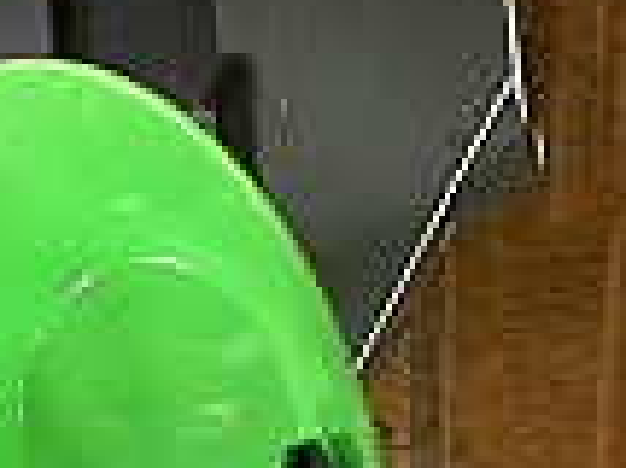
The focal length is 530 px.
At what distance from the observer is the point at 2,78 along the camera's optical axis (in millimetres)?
131

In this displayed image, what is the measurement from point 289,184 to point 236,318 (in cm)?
29.6

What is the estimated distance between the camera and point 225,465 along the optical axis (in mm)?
157

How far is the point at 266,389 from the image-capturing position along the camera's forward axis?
0.155 meters

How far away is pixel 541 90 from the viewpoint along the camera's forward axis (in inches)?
25.63

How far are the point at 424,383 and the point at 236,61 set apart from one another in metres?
0.510

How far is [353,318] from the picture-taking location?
0.396m

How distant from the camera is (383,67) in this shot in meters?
0.415

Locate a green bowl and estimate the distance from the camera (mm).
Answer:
[49, 295], 173 mm

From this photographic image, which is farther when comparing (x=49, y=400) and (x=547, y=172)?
(x=547, y=172)

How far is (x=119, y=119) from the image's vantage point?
0.437 feet

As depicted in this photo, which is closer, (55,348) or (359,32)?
(55,348)

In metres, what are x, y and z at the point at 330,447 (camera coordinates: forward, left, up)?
(0.122, -0.004, -0.049)

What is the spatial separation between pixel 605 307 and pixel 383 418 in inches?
12.53

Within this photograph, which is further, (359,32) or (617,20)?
(617,20)

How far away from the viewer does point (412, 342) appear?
745 millimetres

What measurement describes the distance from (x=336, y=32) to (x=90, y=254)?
317 millimetres

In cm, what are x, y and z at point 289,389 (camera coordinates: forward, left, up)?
(15.1, 0.7, -4.4)
